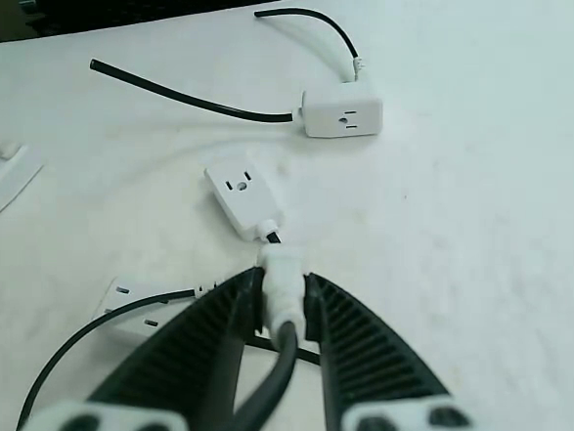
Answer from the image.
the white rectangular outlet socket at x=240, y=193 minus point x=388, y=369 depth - 0.16 meters
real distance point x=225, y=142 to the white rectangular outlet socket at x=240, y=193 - 0.07 meters
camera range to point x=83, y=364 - 0.23 meters
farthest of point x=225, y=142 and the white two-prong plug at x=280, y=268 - point x=225, y=142
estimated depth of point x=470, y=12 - 0.35 meters
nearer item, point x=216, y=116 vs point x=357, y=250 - point x=357, y=250
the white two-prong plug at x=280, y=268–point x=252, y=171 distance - 0.13 meters
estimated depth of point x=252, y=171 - 0.26 meters
